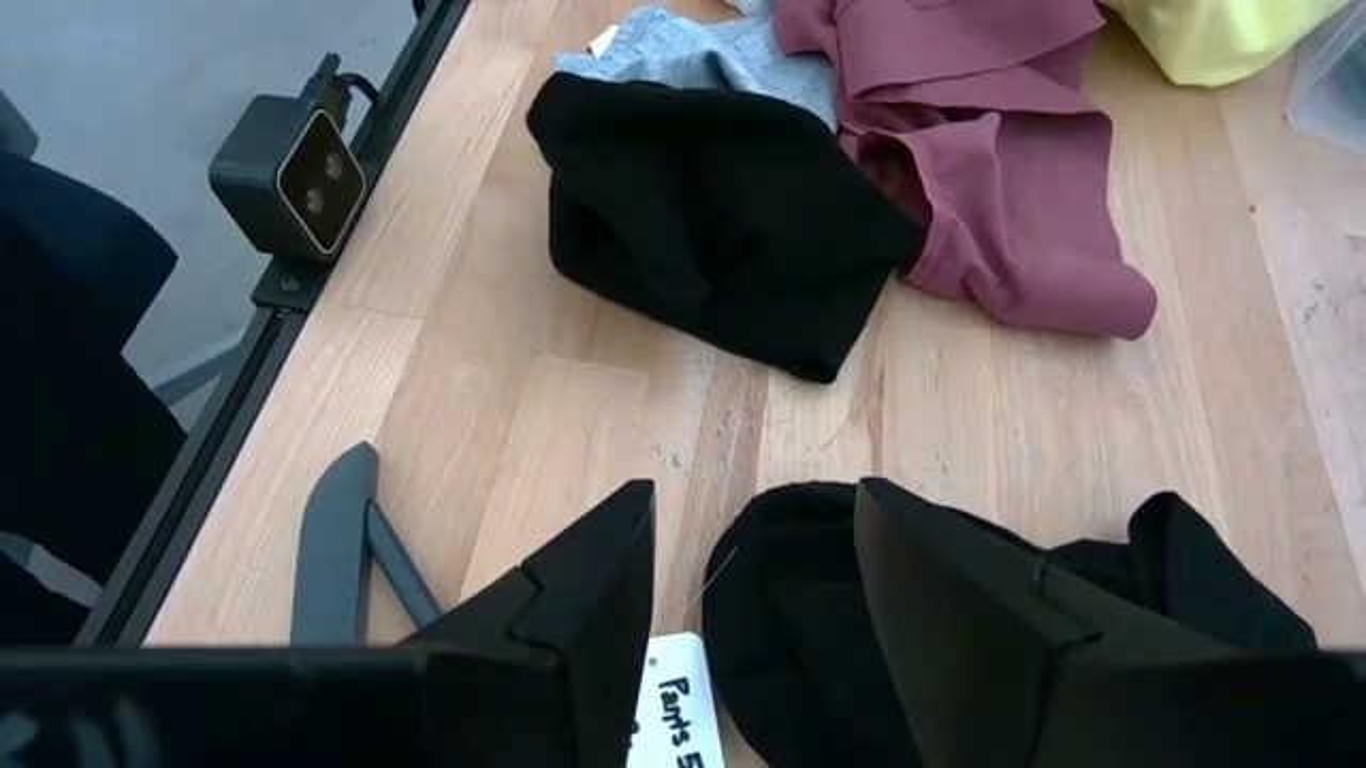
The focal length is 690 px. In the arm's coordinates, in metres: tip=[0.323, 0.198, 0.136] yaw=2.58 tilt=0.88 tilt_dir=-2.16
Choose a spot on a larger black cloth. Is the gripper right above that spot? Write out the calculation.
Larger black cloth: pixel (801, 619)
Where the gripper would land: (705, 636)
Gap right in the picture ≈ 0.028 m
Gap up in the picture ≈ 0.003 m
Picture right, in the arm's axes = (cos(yaw), sin(yaw)) = (cos(2.58), sin(2.58)) = (-0.846, 0.533)
Picture up, in the arm's axes = (-sin(yaw), cos(yaw)) = (-0.533, -0.846)
Move = gap right · picture right + gap up · picture up = 0.028 · (-0.846, 0.533) + 0.003 · (-0.533, -0.846) = (-0.025, 0.012) m
New position = tip + move = (0.323, 0.198) + (-0.025, 0.012) = (0.298, 0.210) m
Length of the move = √((-0.025)² + 0.012²) = 0.028 m
Lined up (within 0.02 m)? 0.028 ≥ 0.02, so no
